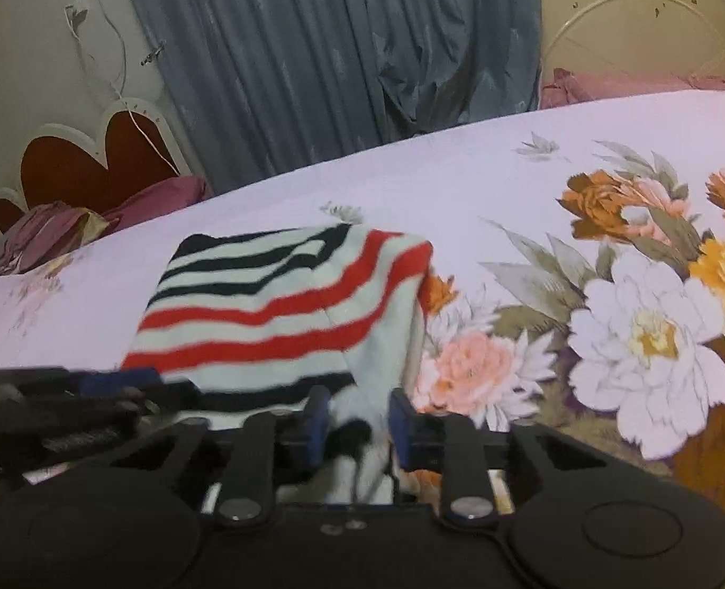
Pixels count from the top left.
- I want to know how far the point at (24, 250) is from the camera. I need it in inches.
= 42.3
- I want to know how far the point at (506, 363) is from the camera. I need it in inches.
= 8.7
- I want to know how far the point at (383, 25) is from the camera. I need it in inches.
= 45.0
